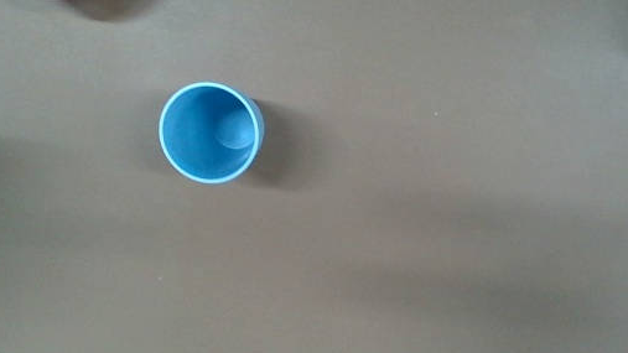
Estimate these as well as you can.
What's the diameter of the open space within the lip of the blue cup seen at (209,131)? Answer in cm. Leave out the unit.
7.3
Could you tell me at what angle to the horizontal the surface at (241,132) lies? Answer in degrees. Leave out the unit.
8
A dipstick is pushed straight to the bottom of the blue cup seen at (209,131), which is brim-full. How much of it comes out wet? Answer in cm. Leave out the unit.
10.3
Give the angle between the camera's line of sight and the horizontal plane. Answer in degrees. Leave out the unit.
80
